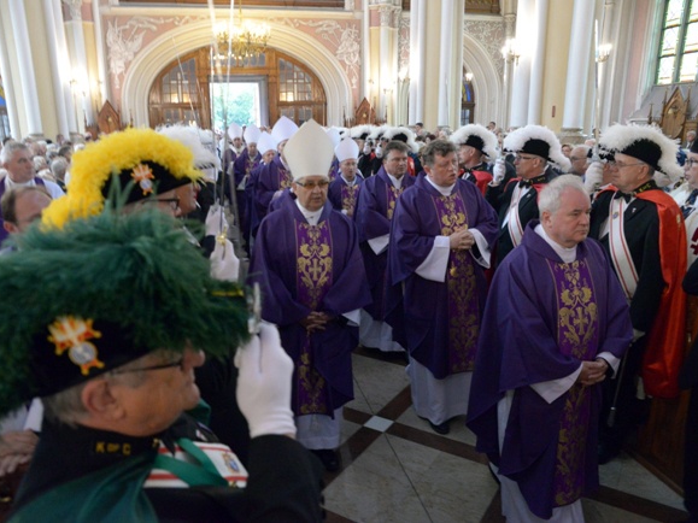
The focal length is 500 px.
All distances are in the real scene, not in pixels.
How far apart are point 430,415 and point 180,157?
2.70 m

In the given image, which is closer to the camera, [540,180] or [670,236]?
[670,236]

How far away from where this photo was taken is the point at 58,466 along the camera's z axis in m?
0.99

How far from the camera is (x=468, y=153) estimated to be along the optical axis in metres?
5.62

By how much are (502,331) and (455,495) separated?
1.15m

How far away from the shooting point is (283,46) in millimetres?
20803

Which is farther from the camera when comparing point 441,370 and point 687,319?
point 441,370

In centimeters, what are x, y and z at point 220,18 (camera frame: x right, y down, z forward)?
(-452, -850, 1753)

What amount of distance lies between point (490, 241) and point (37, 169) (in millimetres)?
6071

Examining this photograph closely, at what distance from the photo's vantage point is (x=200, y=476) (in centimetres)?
114

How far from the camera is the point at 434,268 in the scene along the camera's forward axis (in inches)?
151

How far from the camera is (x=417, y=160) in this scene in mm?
8758

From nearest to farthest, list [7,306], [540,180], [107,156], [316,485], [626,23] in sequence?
[7,306] < [316,485] < [107,156] < [540,180] < [626,23]

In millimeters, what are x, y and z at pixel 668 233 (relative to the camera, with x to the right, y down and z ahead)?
(1905, -169, 3071)

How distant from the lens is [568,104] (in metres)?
8.07

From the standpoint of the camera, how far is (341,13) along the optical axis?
20.5m

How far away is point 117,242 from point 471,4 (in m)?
23.9

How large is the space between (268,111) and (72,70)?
7.81 metres

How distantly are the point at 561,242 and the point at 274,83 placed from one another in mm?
21191

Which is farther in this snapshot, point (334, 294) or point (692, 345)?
point (334, 294)

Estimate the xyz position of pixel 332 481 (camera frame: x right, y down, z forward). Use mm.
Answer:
(-111, 1428, 3274)

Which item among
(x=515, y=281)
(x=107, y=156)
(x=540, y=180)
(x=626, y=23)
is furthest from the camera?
(x=626, y=23)

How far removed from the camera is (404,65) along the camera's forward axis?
2026 cm
